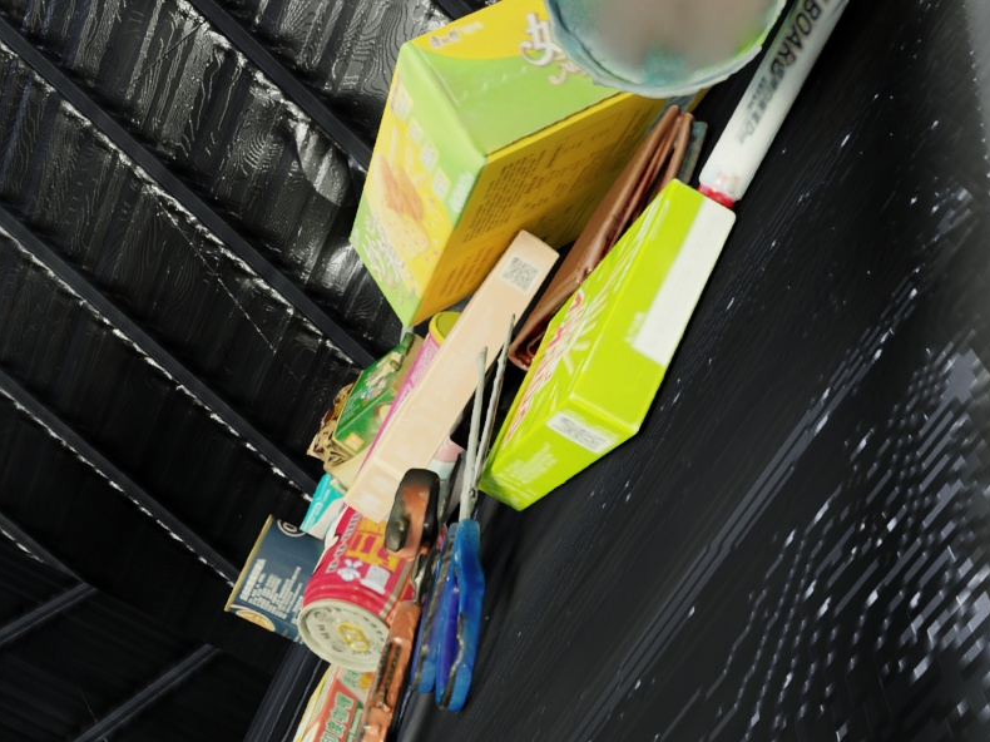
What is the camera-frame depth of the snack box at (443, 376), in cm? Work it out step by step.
Opposite edges: (544, 242), (360, 514)
True span across the line of sight ~ 17.6 cm
Span in the image = sqrt((544 - 360)**2 + (514 - 242)**2) = 328 px
Focal length ~ 1150 px
Distance = focal length * true span / span in the image = 1150 * 17.6 / 328 = 61.7 cm
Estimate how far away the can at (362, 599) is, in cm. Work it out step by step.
Opposite edges: (384, 525), (318, 656)
True span across the line of sight ~ 8.6 cm
Span in the image = sqrt((384 - 318)**2 + (656 - 525)**2) = 147 px
Distance = focal length * true span / span in the image = 1150 * 8.6 / 147 = 67.3 cm
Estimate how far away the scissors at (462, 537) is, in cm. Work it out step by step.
Opposite edges: (482, 366), (442, 710)
True span across the line of sight ~ 13.9 cm
Span in the image = sqrt((482 - 442)**2 + (710 - 366)**2) = 346 px
Distance = focal length * true span / span in the image = 1150 * 13.9 / 346 = 46.2 cm
